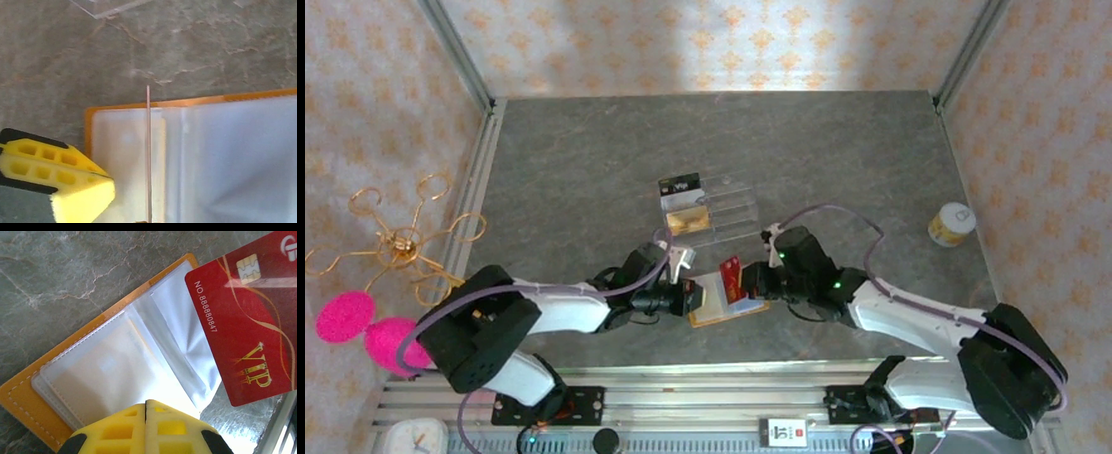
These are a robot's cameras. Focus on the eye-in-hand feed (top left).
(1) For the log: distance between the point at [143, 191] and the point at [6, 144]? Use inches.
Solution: 3.2
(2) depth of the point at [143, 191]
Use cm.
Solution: 17.9
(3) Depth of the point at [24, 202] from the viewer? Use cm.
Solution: 14.7
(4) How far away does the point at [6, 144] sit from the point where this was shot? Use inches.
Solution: 6.8
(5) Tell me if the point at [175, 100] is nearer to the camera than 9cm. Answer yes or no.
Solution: no
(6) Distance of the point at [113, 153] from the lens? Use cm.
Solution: 20.1
